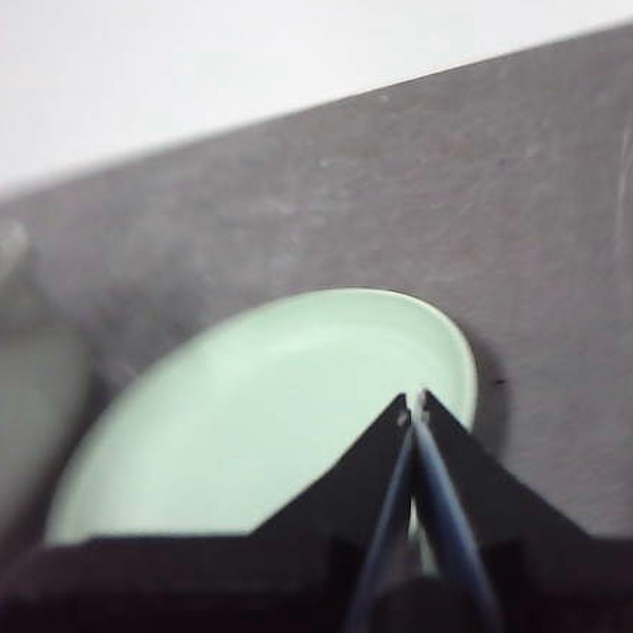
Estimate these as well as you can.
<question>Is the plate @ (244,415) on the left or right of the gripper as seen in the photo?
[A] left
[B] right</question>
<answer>A</answer>
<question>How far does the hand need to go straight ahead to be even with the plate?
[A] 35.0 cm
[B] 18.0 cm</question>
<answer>B</answer>
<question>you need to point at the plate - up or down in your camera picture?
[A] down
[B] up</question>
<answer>A</answer>
